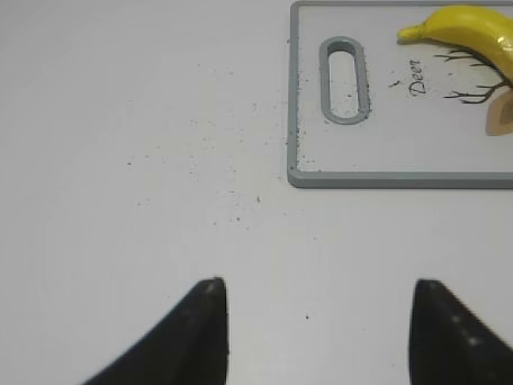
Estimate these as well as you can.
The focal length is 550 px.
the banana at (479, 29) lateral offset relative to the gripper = Right: 14.2 centimetres
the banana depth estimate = 47.4 centimetres
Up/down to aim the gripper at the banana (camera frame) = Up
